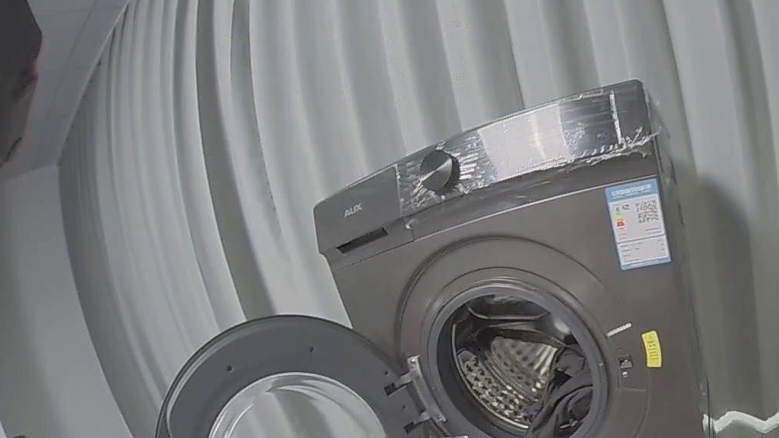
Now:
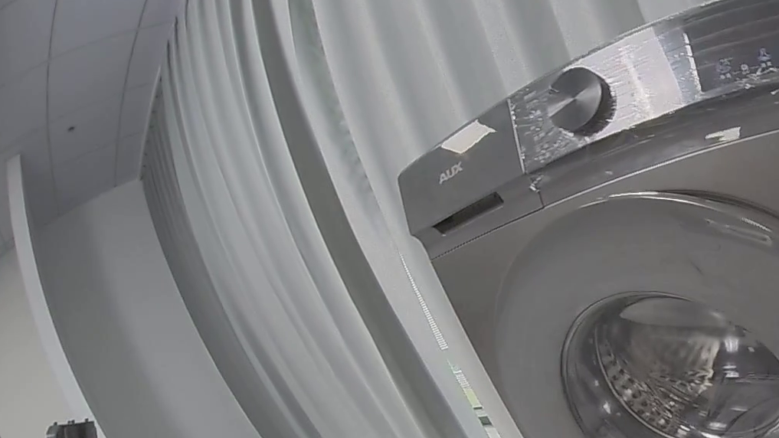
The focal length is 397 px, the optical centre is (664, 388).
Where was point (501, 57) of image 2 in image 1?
[400, 103]
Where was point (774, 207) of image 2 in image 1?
[557, 245]
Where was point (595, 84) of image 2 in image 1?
[449, 161]
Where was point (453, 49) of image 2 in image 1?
[366, 94]
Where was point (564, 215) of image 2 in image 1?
[428, 247]
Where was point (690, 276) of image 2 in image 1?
[507, 291]
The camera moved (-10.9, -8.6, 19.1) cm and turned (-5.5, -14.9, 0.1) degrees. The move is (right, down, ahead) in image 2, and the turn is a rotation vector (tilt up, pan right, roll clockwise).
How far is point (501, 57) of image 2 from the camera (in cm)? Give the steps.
Match in image 1: (400, 103)
Lens distortion: too large to triangulate
Depth ~ 72.0 cm
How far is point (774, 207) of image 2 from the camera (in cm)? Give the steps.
Match in image 1: (557, 245)
Lens distortion: too large to triangulate
Depth ~ 32.3 cm
